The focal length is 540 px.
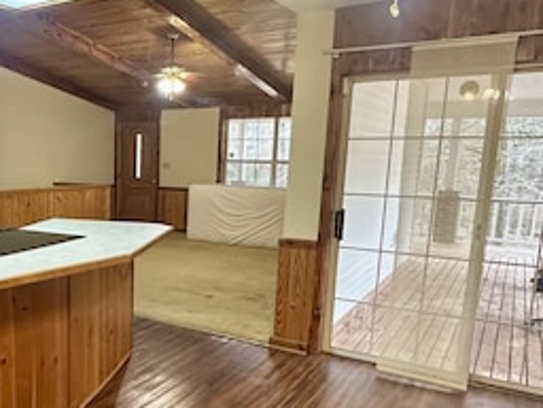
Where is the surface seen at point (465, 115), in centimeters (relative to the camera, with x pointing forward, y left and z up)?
(372, -106, 50)

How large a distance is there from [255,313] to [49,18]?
13.2 ft

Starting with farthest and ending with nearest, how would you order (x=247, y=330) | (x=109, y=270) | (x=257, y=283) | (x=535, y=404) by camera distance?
1. (x=257, y=283)
2. (x=247, y=330)
3. (x=535, y=404)
4. (x=109, y=270)

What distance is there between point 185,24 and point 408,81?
238cm

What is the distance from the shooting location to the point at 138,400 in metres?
2.91

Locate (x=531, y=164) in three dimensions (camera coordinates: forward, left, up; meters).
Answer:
(5.03, -1.89, 0.27)

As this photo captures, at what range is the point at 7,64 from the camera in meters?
6.86

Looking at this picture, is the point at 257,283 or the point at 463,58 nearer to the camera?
the point at 463,58

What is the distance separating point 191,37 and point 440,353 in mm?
3742

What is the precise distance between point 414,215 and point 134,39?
4114 millimetres

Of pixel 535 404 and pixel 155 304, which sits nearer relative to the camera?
pixel 535 404

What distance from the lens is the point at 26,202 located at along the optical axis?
21.9ft

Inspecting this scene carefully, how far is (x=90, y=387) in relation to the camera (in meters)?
2.81

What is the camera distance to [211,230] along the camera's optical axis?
336 inches

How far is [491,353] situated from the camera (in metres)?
4.34

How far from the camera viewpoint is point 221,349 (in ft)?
12.8

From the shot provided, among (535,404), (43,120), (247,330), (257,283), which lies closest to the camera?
(535,404)

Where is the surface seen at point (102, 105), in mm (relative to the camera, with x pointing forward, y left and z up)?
(9094, 2937, 1731)

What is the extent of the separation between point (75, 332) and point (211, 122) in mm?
7000

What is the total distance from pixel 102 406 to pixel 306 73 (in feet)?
8.47

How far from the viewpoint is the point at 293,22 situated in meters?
5.62

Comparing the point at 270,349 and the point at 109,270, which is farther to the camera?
the point at 270,349

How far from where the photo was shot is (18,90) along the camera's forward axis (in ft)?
23.3
